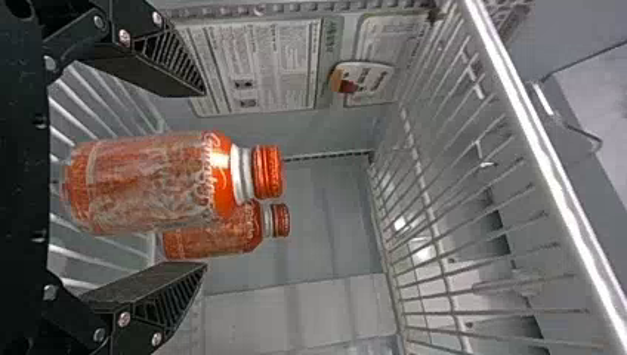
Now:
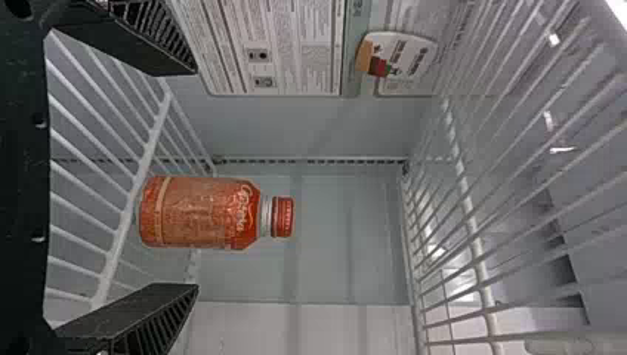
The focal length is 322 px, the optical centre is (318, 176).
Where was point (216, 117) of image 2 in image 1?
hidden
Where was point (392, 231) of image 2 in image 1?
[363, 212]
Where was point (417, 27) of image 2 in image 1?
[378, 57]
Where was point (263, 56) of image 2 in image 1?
[248, 85]
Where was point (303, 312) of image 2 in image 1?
[299, 291]
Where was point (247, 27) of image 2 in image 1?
[235, 64]
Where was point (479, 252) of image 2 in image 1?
[436, 233]
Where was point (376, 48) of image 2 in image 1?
[345, 74]
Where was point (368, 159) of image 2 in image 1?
[339, 153]
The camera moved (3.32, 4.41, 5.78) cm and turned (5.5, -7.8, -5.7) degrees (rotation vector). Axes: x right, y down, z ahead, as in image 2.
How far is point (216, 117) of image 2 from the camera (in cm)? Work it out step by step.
Match in image 1: hidden, so can't triangulate
Depth by eye ≈ 38.3 cm
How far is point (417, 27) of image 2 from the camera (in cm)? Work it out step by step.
Match in image 1: (378, 57)
Lens distortion: small
Without the rotation = (378, 57) rotated by (-5.5, 7.8, 5.7) degrees = (433, 96)
Disparity in y = 96 − 27 = 69 px
Pixels from centre = 96 − 176 = -80 px
Depth = (focal length × move down − pixels from centre × move ahead) ÷ disparity = (322 × 4.41 − (-80) × 5.78) ÷ 69 = (1420.02 − (-462.4)) ÷ 69 = 1882.42 ÷ 69 = 27.3 cm
